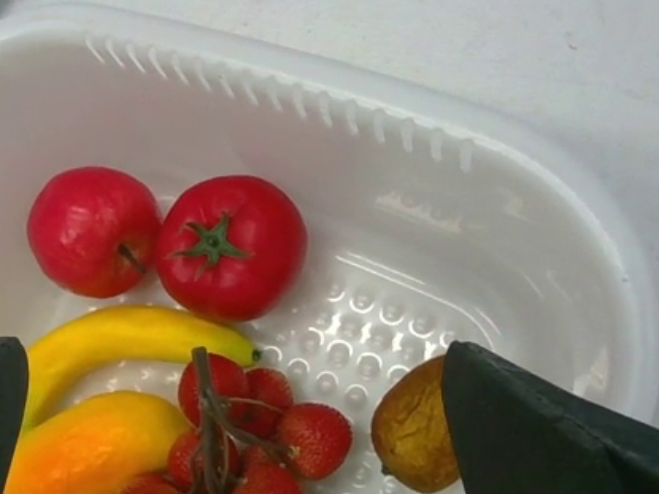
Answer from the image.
(1) Going by depth from the camera, is the brown fruit at pixel (413, 424) the nearer one relative to the yellow banana at pixel (126, 340)? Write 1 for yes and 0 for no.
Solution: 1
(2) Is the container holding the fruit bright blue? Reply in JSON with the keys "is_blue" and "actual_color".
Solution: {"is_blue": false, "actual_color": "white"}
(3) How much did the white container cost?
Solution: Can't tell from the photo.
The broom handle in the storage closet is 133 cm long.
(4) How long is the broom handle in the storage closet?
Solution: The broom handle is 133 cm long.
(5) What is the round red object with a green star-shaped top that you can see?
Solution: It is a tomato, which may be an artificial one.
